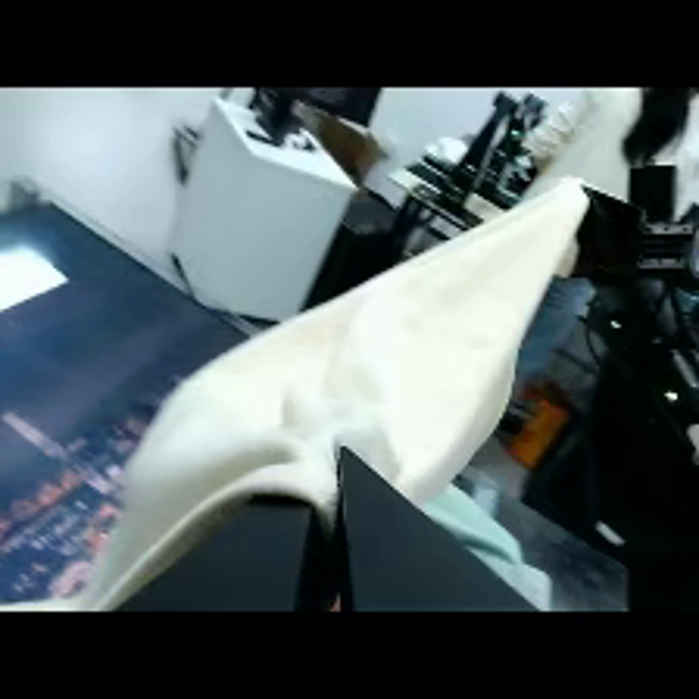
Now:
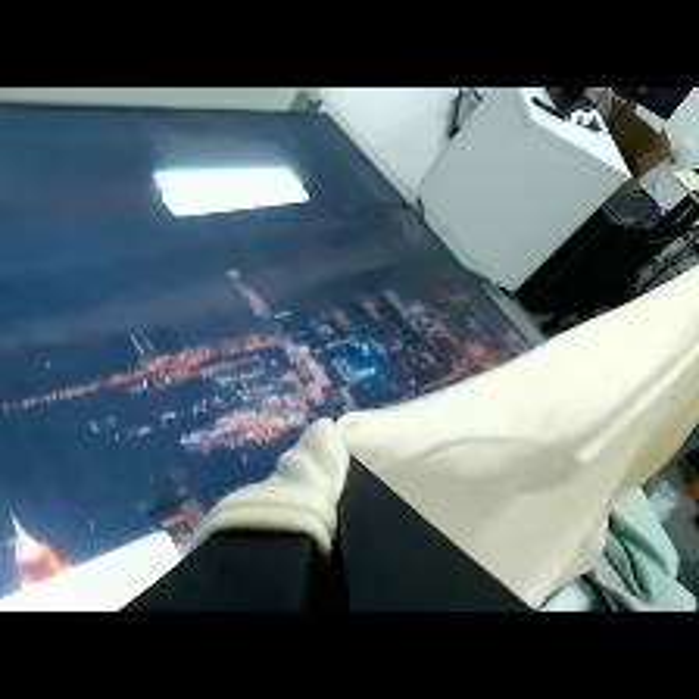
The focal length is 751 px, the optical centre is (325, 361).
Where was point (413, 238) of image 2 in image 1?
[181, 318]
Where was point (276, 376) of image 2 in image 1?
[91, 515]
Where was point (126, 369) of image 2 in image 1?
out of view
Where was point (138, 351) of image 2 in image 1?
out of view
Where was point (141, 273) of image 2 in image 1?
out of view
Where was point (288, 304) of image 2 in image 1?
[79, 431]
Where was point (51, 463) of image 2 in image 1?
out of view
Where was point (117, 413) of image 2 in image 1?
out of view
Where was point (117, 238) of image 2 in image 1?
out of view
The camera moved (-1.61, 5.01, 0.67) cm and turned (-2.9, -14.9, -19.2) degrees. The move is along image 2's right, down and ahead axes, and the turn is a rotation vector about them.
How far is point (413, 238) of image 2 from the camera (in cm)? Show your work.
Match in image 1: (181, 318)
Lens distortion: small
Without the rotation = (181, 318) rotated by (2.9, 14.9, 19.2) degrees = (403, 269)
Parallax in y = 269 − 238 = 31 px
Pixels from centre = 269 − 361 = -92 px
Depth = (focal length × move down − pixels from centre × move ahead) ÷ parallax = (751 × 5.01 − (-92) × 0.67) ÷ 31 = (3762.51 − (-61.64)) ÷ 31 = 3824.15 ÷ 31 = 123.4 cm
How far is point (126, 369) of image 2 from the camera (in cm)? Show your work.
Match in image 1: out of view, so can't triangulate
Depth ≈ 76.6 cm
